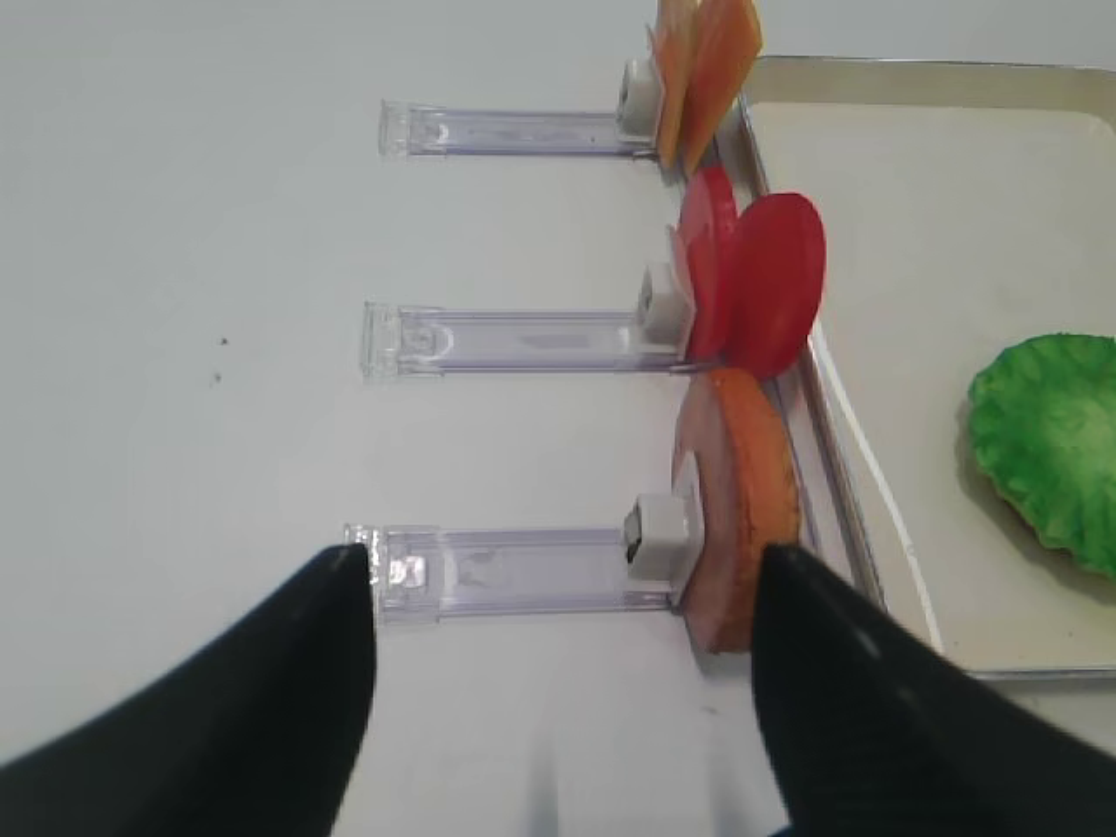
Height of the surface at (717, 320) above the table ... 2.1 inches.
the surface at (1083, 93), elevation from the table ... 0.6 inches.
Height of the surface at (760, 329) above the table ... 2.0 inches.
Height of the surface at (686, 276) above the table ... 1.8 inches.
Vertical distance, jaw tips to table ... 7.9 inches.
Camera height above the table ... 12.4 inches.
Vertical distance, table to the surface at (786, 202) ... 3.1 inches.
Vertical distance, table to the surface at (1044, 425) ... 0.8 inches.
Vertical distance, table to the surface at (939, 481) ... 0.0 inches.
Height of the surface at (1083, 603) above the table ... 0.0 inches.
